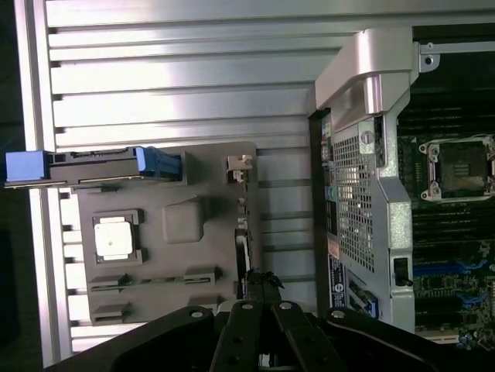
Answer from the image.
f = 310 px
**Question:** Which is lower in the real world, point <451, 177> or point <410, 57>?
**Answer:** point <451, 177>

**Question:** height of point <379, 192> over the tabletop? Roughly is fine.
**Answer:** 16 cm

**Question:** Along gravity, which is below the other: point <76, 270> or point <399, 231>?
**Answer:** point <76, 270>

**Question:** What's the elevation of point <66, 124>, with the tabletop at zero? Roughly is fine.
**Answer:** 0 cm

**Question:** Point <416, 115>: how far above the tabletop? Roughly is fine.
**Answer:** 2 cm

